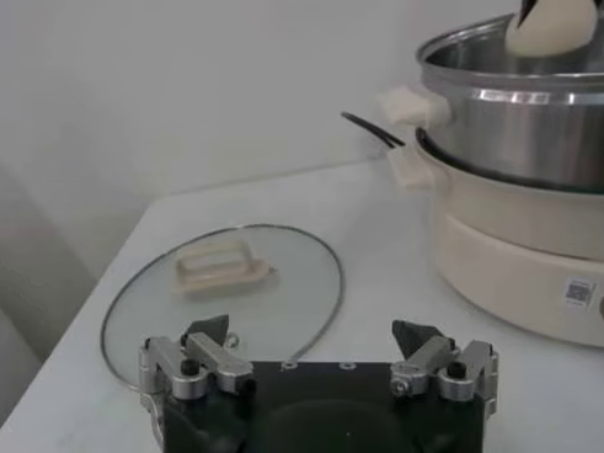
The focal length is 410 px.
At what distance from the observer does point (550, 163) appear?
0.829 feet

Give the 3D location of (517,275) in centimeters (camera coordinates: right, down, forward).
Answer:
(16.5, 3.7, 31.4)

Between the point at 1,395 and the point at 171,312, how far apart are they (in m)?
0.519

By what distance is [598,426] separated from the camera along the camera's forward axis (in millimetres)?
276

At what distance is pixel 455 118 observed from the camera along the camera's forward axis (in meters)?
0.295

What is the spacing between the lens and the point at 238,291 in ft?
1.517

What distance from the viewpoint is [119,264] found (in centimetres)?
57.0

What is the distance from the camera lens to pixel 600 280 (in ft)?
0.909

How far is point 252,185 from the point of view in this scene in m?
0.713

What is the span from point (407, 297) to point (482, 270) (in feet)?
0.305

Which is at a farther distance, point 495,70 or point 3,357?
point 3,357

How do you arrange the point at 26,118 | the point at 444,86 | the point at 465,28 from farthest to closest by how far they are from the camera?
the point at 26,118
the point at 465,28
the point at 444,86

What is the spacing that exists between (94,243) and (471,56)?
2.415 ft

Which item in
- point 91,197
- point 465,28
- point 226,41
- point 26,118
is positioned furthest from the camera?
point 91,197

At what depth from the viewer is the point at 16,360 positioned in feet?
2.465

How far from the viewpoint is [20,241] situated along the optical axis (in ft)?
2.619

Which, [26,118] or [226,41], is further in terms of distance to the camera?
[26,118]

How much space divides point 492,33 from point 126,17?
0.503m

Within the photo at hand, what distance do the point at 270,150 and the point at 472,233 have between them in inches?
17.29

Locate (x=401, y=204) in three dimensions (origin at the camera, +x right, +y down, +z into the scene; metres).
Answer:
(0.139, -0.030, 0.572)

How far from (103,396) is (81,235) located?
51.2 cm

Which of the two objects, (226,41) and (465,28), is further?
(226,41)

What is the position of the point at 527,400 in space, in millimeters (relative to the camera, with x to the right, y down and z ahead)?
(166, 128, 300)
